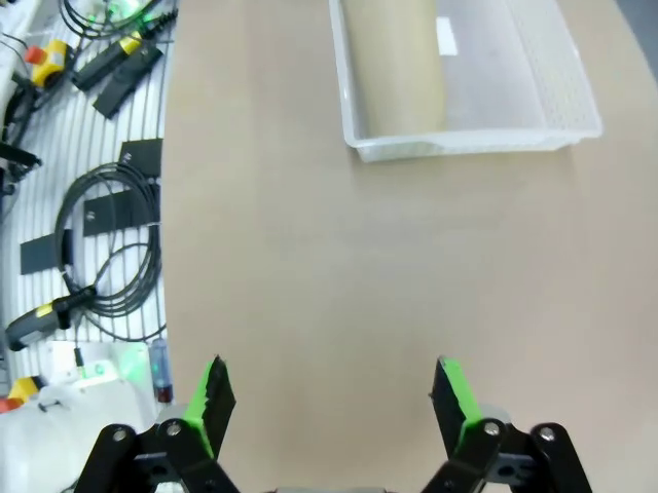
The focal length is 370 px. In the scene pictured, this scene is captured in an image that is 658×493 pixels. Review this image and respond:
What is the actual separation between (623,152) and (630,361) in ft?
0.705

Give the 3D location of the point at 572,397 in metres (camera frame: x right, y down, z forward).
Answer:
(0.227, 0.130, 0.282)

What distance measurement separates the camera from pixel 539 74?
12.37 inches

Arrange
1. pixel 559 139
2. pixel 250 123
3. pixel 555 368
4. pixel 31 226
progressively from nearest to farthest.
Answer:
pixel 559 139, pixel 555 368, pixel 250 123, pixel 31 226

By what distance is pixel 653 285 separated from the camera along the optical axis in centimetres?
27.9

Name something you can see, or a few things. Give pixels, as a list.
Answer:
- basket (464, 144)

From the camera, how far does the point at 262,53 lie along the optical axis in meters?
0.351

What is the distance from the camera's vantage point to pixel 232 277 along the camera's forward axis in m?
0.330

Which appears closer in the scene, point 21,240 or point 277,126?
point 277,126

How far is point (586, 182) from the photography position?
29.8 cm

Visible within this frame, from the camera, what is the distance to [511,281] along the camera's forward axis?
300mm

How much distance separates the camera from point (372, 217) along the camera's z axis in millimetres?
320

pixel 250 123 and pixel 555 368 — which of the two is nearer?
pixel 555 368

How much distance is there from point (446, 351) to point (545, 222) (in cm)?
14.8

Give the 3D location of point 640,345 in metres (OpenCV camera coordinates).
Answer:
(0.312, 0.087, 0.276)

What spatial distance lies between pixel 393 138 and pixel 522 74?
19.6 cm

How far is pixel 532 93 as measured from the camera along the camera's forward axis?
313 millimetres

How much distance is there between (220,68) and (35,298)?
524 mm
